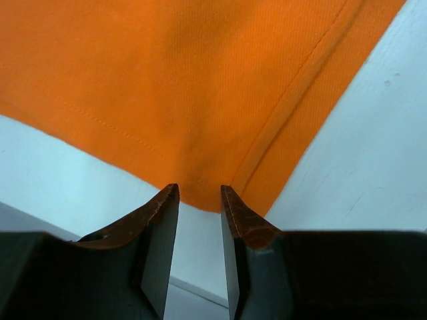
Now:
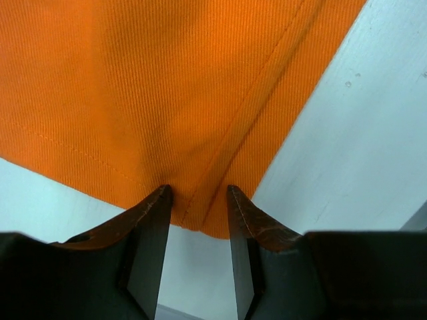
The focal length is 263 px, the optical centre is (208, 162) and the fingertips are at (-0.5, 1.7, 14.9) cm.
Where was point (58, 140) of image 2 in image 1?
[114, 126]
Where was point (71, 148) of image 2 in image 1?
[125, 133]
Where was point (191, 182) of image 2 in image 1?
[227, 171]
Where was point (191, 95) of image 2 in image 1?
[234, 90]
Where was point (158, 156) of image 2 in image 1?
[200, 145]
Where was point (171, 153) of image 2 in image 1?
[211, 143]
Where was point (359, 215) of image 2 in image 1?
[392, 208]
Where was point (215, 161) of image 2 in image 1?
[252, 152]
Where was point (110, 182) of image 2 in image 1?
[155, 166]
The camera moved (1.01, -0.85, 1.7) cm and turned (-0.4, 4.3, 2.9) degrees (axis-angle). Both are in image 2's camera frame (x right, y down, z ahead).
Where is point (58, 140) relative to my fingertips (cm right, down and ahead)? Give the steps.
In image 1: (114, 126)
Lens distortion: small
With the camera's turn undone = (114, 126) rotated by (0.4, -4.3, -2.9) degrees = (89, 128)
Shift in x = 89 - 58 = 31 px
Pixels from centre = 89 - 208 = -119 px
Depth = (focal length × move right - pixels from centre × move ahead) / shift = (263 × 1.01 - (-119) × 1.7) / 31 = (265.63 - (-202.3)) / 31 = 467.93 / 31 = 15.1 cm
Right of the camera = (x - centre x) × depth / focal length = (58 - 208) × 15.1 / 263 = -8.6 cm
Down from the camera = (y - centre y) × depth / focal length = (140 - 162) × 15.1 / 263 = -1.3 cm
Offset = (right, down, depth) - fingertips = (-8.6, -1.3, 15.1) - (-0.5, 1.7, 14.9) = (-8.1, -3.0, 0.2) cm
If I closed now, would that point be between the fingertips? no
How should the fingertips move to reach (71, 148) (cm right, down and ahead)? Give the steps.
In image 1: (125, 133)
Lens distortion: small
With the camera's turn undone = (125, 133) rotated by (0.4, -4.3, -2.9) degrees = (101, 135)
Shift in x = 101 - 71 = 30 px
Pixels from centre = 101 - 208 = -107 px
Depth = (focal length × move right - pixels from centre × move ahead) / shift = (263 × 1.01 - (-107) × 1.7) / 30 = (265.63 - (-181.9)) / 30 = 447.53 / 30 = 14.9 cm
Right of the camera = (x - centre x) × depth / focal length = (71 - 208) × 14.9 / 263 = -7.8 cm
Down from the camera = (y - centre y) × depth / focal length = (148 - 162) × 14.9 / 263 = -0.8 cm
Offset = (right, down, depth) - fingertips = (-7.8, -0.8, 14.9) - (-0.5, 1.7, 14.9) = (-7.3, -2.5, 0.0) cm
If I closed now, would that point be between the fingertips? no
